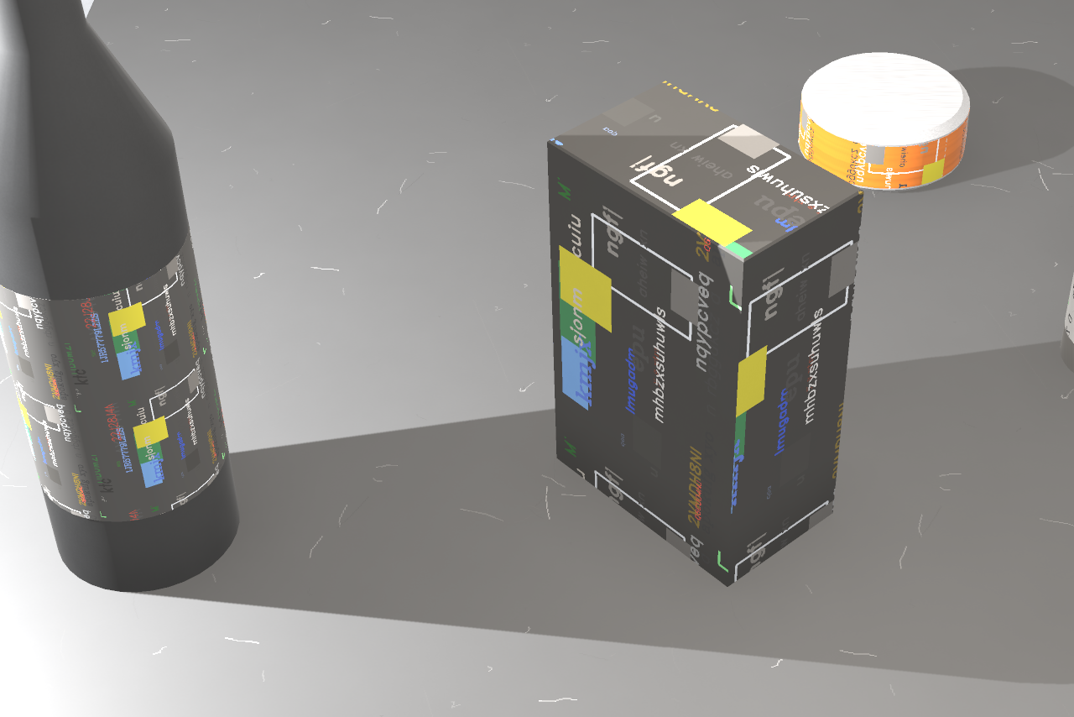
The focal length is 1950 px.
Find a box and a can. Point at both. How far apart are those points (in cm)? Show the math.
Box: pixel (701, 324), depth ~ 70.9 cm
Can: pixel (883, 121), depth ~ 96.9 cm
Gap across the image ~ 15.5 cm
Depth gap = 96.9 - 70.9 = 26.0 cm
Straight-line distance = sqrt(gap across the image**2 + depth gap**2) = sqrt(15.5**2 + 26.0**2) = 30.3 cm
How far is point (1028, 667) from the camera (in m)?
0.741
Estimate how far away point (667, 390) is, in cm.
74.6
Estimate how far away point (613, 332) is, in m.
0.757
